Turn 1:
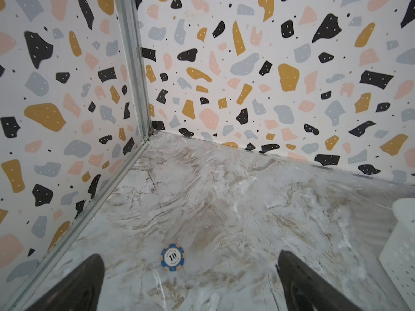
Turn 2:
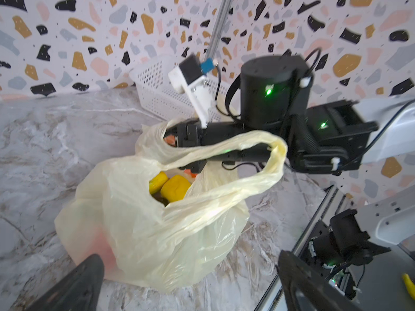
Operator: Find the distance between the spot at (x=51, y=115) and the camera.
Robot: 17.6 in.
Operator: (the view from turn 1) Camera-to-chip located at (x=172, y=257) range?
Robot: 11.0 in.
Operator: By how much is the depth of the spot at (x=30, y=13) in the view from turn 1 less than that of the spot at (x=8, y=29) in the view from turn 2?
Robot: 5.9 in.
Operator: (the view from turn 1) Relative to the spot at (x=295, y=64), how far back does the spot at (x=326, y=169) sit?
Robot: 3.2 in.
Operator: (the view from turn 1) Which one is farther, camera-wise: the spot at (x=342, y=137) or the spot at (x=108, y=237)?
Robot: The spot at (x=342, y=137).
